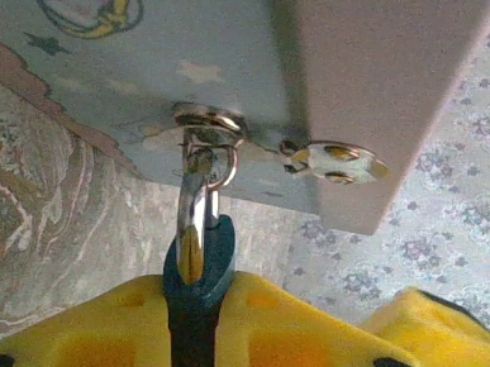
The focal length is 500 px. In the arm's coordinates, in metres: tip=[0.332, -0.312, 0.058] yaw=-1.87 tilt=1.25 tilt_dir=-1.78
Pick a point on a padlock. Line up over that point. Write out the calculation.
Padlock: at (198, 258)
Spot straight below the gripper: (6, 262)
Error right in the image ≈ -0.006 m (as if seen from straight overhead; perspective puts the point's pixel right of the landing spot)
Error up in the image ≈ 0.016 m
Image right, in the arm's axes = (cos(yaw), sin(yaw)) = (cos(-1.87), sin(-1.87)) = (-0.295, -0.956)
Image up, in the arm's axes = (-sin(yaw), cos(yaw)) = (0.956, -0.295)
Move = error right × image right + error up × image up = -0.006 × (-0.295, -0.956) + 0.016 × (0.956, -0.295) = (0.017, 0.001) m
Target = tip + move = (0.332, -0.312) + (0.017, 0.001) = (0.349, -0.311) m
Distance to move = √(0.017² + 0.001²) = 0.017 m
Already lined up (within 0.02 m)? 0.017 < 0.02, so yes
